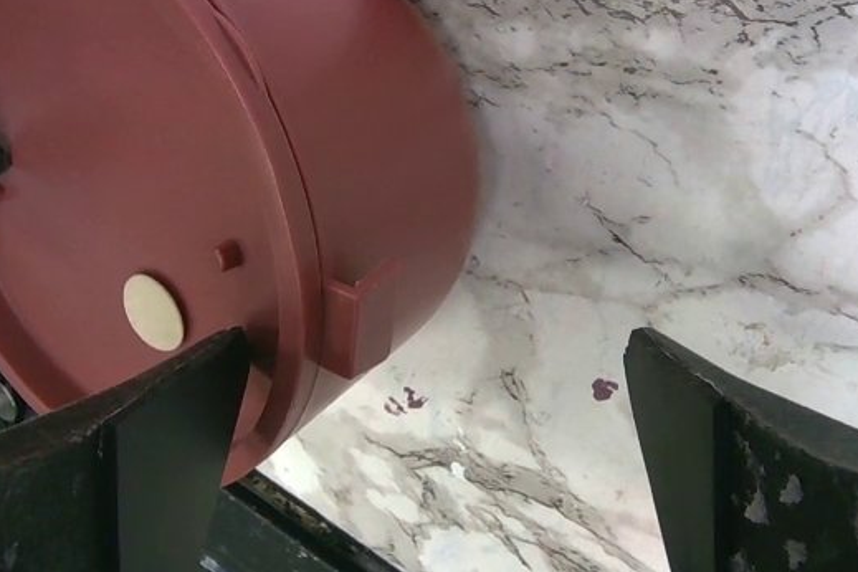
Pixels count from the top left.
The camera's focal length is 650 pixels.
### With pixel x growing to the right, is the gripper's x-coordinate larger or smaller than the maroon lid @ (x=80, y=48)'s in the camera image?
larger

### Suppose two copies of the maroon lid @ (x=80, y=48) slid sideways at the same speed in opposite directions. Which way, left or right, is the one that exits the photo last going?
right

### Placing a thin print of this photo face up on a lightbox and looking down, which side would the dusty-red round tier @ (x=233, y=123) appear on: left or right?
left

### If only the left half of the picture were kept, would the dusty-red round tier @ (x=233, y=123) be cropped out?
no

